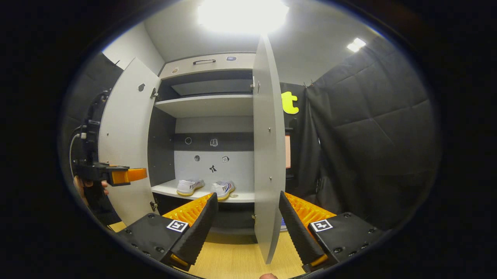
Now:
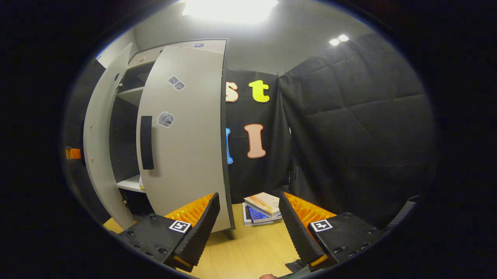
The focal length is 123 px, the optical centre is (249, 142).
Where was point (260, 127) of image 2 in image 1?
[290, 138]
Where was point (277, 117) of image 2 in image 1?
[307, 129]
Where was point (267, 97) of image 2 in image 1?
[296, 109]
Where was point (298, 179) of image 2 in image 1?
[325, 189]
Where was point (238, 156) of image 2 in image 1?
hidden
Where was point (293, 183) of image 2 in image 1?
[320, 192]
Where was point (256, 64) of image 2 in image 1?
[283, 75]
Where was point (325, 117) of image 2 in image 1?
[353, 128]
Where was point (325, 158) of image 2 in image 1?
[352, 168]
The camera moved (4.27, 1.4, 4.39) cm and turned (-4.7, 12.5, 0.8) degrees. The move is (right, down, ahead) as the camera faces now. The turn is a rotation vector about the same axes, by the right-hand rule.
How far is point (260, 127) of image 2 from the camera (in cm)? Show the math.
Match in image 1: (290, 138)
Lens distortion: small
With the camera's turn undone = (290, 138) rotated by (4.7, -12.5, -0.8) degrees = (262, 128)
Shift in x = 262 - 260 = 2 px, too small to triangulate
Depth ~ 108.1 cm
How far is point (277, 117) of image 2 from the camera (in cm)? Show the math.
Match in image 1: (307, 129)
Lens distortion: too large to triangulate
Depth ~ 111.2 cm
